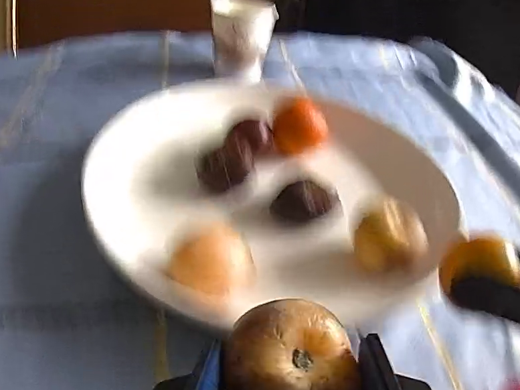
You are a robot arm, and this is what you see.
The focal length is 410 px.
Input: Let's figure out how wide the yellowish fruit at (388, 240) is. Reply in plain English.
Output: The real-world width of the yellowish fruit at (388, 240) is close to 4.3 cm.
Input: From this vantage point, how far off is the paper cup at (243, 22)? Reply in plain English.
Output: The depth of the paper cup at (243, 22) is 38.1 cm.
